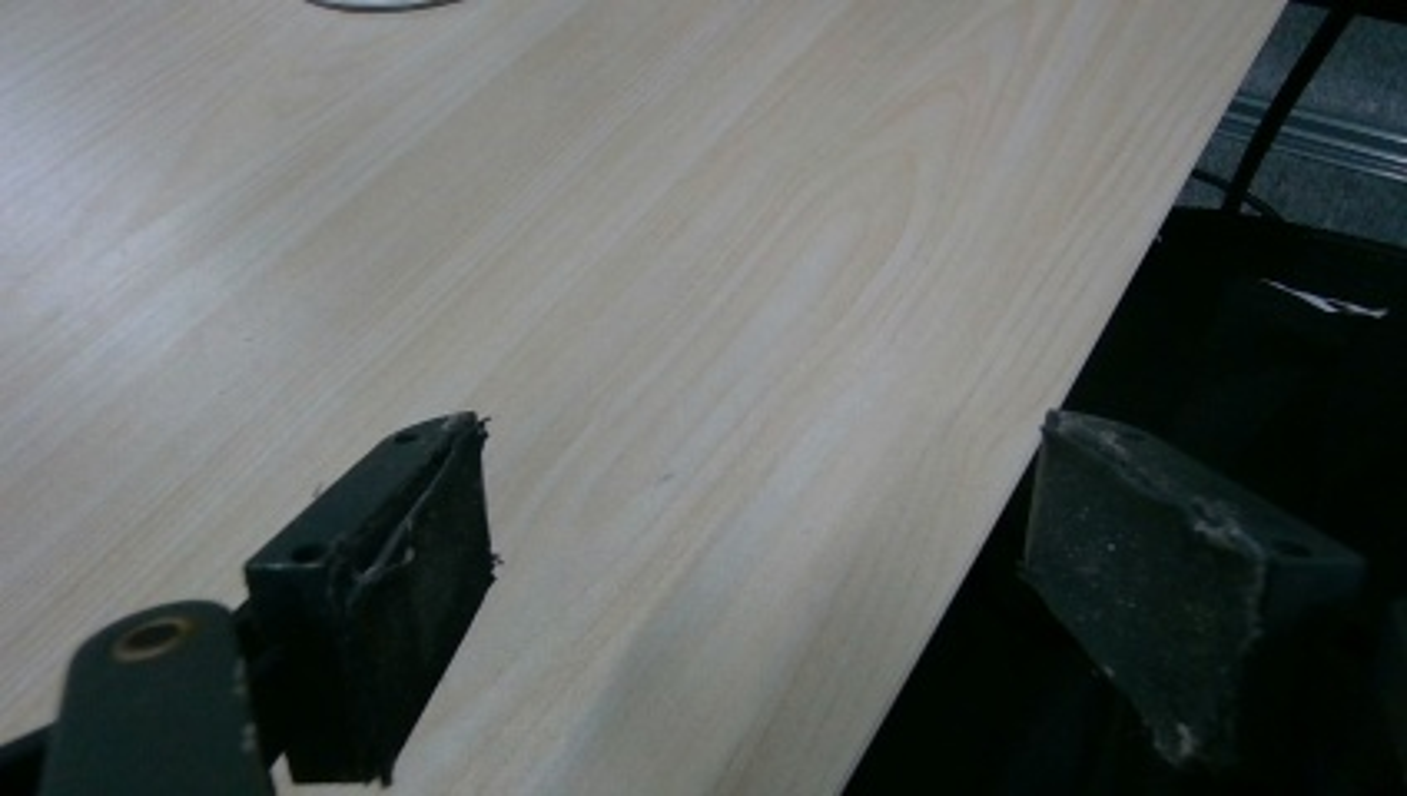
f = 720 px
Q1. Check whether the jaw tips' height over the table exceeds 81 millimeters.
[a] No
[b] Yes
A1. a

